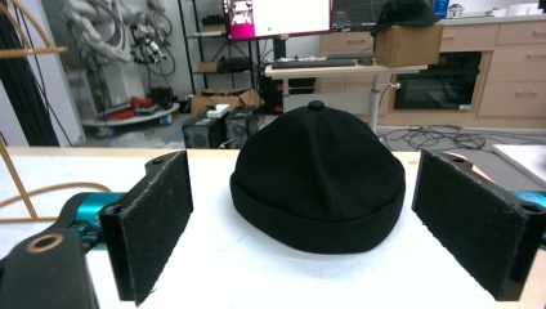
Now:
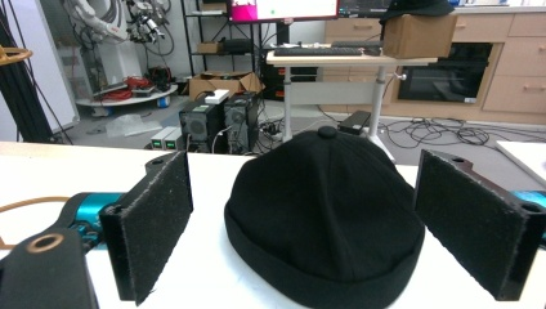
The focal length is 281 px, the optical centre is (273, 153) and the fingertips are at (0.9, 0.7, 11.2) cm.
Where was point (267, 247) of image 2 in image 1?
[267, 202]
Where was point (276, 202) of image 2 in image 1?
[274, 166]
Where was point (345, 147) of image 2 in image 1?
[332, 116]
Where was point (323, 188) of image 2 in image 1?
[313, 148]
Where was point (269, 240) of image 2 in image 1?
[270, 196]
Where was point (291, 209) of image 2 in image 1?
[287, 169]
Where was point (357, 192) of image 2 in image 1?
[343, 153]
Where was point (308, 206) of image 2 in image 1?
[301, 165]
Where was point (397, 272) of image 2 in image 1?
[380, 214]
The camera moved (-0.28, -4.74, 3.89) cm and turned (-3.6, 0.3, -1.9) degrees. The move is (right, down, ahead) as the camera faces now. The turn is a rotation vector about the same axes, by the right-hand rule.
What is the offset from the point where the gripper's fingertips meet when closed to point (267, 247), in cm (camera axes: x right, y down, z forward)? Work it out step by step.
Match in image 1: (267, 202)
Lens distortion: small
Without the rotation = (267, 202) rotated by (3.6, -0.3, 1.9) degrees = (264, 184)
Disparity in y = 184 - 247 = -63 px
Pixels from centre = 184 - 153 = 31 px
Depth = (focal length * move down - pixels from centre * move ahead) / disparity = (281 * (-4.74) - 31 * 3.89) / (-63) = (-1331.94 - 120.59) / (-63) = -1452.53 / (-63) = 23.1 cm
Right of the camera = (x - centre x) * depth / focal length = (267 - 273) * 23.1 / 281 = -0.5 cm
Down from the camera = (y - centre y) * depth / focal length = (247 - 153) * 23.1 / 281 = 7.7 cm
Offset = (right, down, depth) - fingertips = (-0.5, 7.7, 23.1) - (0.9, 0.7, 11.2) = (-1.4, 7.0, 11.9) cm
Between the fingers? no
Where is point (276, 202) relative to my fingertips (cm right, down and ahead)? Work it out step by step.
Match in image 1: (274, 166)
Lens distortion: small
Without the rotation = (274, 166) rotated by (3.6, -0.3, 1.9) degrees = (272, 148)
Disparity in y = 148 - 202 = -54 px
Pixels from centre = 148 - 153 = -5 px
Depth = (focal length * move down - pixels from centre * move ahead) / disparity = (281 * (-4.74) - (-5) * 3.89) / (-54) = (-1331.94 - (-19.45)) / (-54) = -1312.49 / (-54) = 24.3 cm
Right of the camera = (x - centre x) * depth / focal length = (276 - 273) * 24.3 / 281 = 0.3 cm
Down from the camera = (y - centre y) * depth / focal length = (202 - 153) * 24.3 / 281 = 4.2 cm
Offset = (right, down, depth) - fingertips = (0.3, 4.2, 24.3) - (0.9, 0.7, 11.2) = (-0.6, 3.5, 13.1) cm
Between the fingers? no
